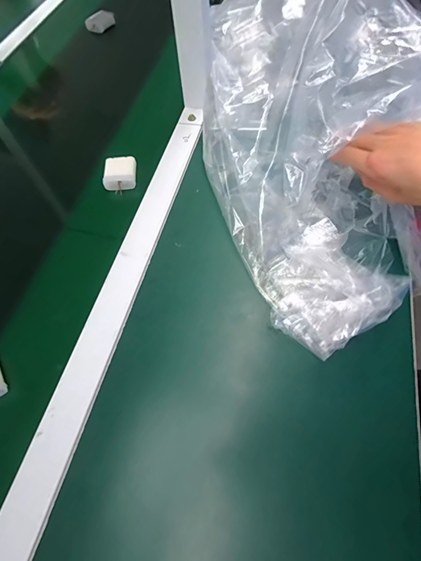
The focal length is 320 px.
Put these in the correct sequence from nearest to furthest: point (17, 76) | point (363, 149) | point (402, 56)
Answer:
1. point (363, 149)
2. point (402, 56)
3. point (17, 76)

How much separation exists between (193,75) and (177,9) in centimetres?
7.8

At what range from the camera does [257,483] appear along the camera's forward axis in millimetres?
560

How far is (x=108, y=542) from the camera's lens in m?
0.361

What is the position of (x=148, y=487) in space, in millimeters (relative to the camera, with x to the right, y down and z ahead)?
(-89, 297, 457)

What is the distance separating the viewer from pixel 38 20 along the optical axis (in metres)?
0.697

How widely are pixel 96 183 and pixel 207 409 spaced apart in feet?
1.452

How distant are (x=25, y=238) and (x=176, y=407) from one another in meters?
0.424

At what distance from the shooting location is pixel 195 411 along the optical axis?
0.595 metres

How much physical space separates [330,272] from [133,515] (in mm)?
395

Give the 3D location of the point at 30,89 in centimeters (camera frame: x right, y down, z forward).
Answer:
(-56.1, -59.8, 99.4)

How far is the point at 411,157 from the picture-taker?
12.43 inches

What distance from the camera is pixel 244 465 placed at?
1.875 ft

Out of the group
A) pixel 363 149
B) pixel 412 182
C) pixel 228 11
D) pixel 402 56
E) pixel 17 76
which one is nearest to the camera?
pixel 412 182

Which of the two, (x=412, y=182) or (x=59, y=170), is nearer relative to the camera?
(x=412, y=182)

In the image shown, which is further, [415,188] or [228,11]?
[228,11]

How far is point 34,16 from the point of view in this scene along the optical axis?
691mm

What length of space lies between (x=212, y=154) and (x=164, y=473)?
1.567 feet

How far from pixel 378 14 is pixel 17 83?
98.1 cm

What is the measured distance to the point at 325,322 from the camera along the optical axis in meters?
0.321

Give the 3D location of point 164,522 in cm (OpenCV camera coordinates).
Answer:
(-6.2, 33.1, 43.6)

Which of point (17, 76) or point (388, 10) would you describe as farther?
point (17, 76)

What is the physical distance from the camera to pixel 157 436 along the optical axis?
1.715 feet
